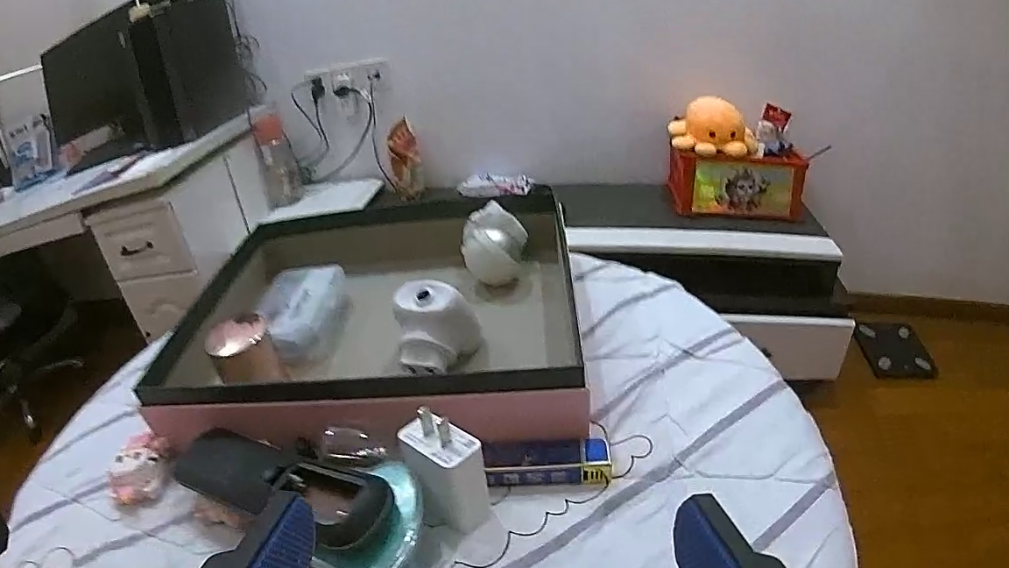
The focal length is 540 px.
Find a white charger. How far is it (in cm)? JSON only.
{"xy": [444, 474], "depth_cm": 24.1}
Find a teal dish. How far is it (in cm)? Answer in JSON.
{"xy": [377, 531], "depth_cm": 22.2}
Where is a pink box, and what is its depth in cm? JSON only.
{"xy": [361, 413], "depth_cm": 28.3}
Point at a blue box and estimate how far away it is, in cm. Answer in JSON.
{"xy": [546, 460], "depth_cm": 27.8}
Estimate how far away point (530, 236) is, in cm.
45.5
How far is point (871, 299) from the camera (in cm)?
143.1
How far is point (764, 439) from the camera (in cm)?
27.9
